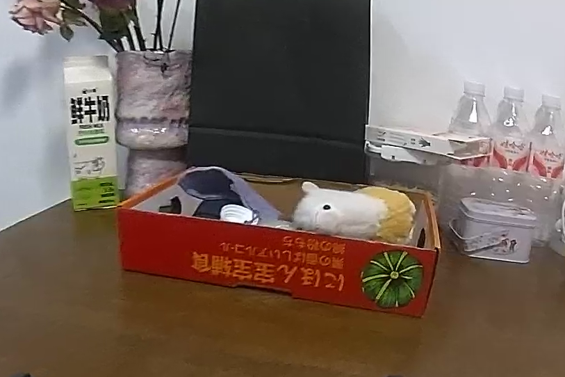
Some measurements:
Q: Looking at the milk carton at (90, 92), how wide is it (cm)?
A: approximately 7.1 cm
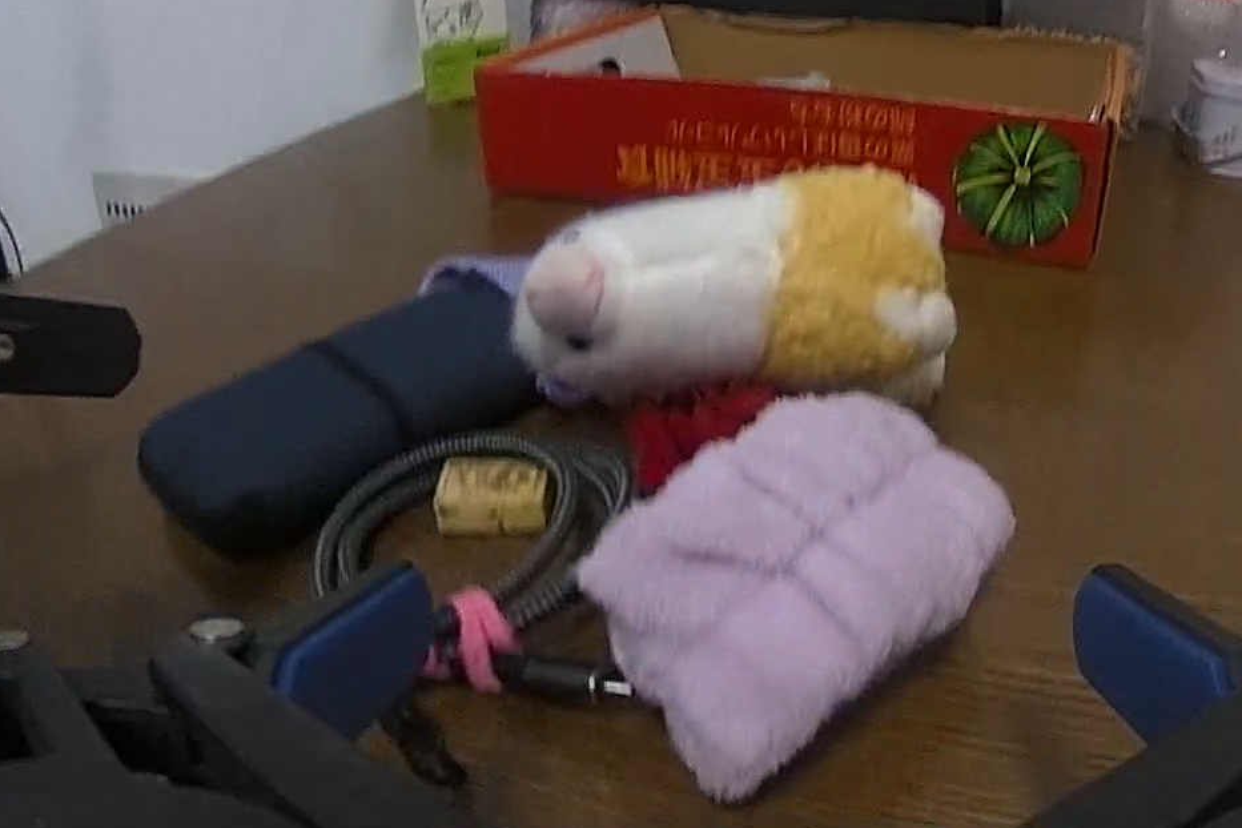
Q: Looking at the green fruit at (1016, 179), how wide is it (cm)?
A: approximately 5.8 cm
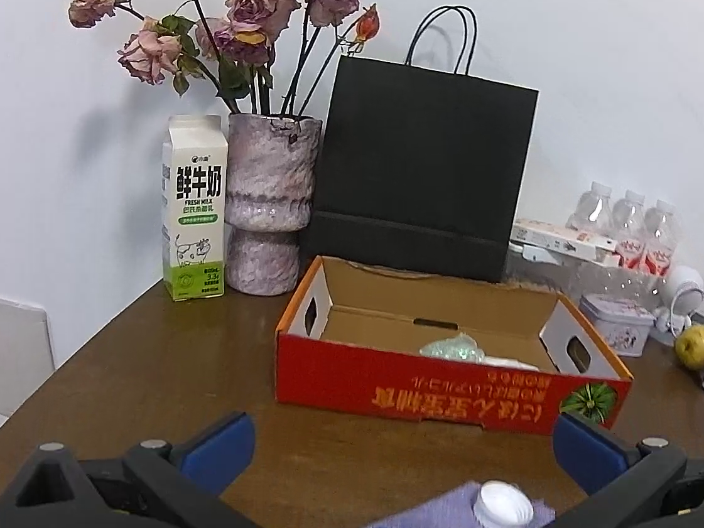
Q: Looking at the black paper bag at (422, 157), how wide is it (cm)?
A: approximately 25.1 cm
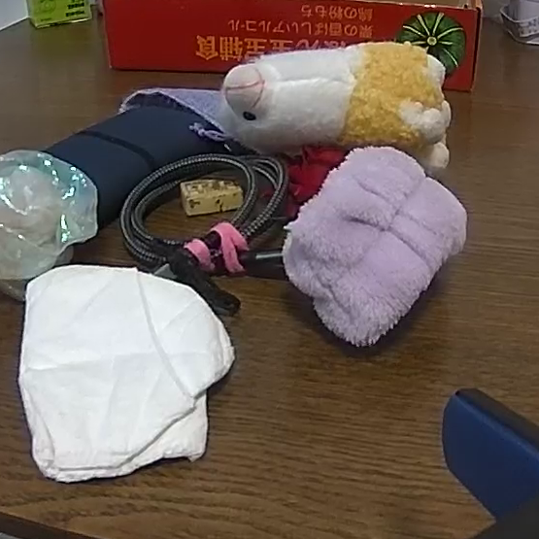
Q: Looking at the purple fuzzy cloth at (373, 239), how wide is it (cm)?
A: approximately 5.5 cm
